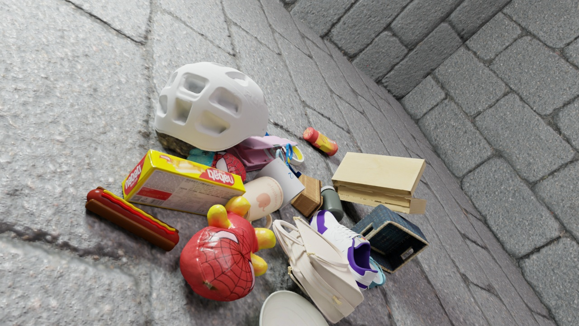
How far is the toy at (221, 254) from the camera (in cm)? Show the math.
Edges: (250, 205), (193, 290)
Physical span ≈ 17.3 cm
Apparent span = √((250 - 193)² + (290 - 205)²) = 102 px
Focal length ≈ 420 px
Distance = focal length × physical span / apparent span = 420 × 17.3 / 102 = 71.2 cm
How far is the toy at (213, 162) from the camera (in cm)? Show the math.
Edges: (189, 150), (246, 172)
Physical span ≈ 12.9 cm
Apparent span = √((246 - 189)² + (172 - 150)²) = 61 px
Distance = focal length × physical span / apparent span = 420 × 12.9 / 61 = 88.8 cm
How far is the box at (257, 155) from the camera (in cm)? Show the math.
Edges: (246, 170), (296, 142)
Physical span ≈ 14.9 cm
Apparent span = √((296 - 246)² + (170 - 142)²) = 57 px
Distance = focal length × physical span / apparent span = 420 × 14.9 / 57 = 109.8 cm
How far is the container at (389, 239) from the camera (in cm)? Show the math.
Edges: (369, 213), (410, 260)
Physical span ≈ 17.3 cm
Apparent span = √((410 - 369)² + (260 - 213)²) = 62 px
Distance = focal length × physical span / apparent span = 420 × 17.3 / 62 = 117.2 cm
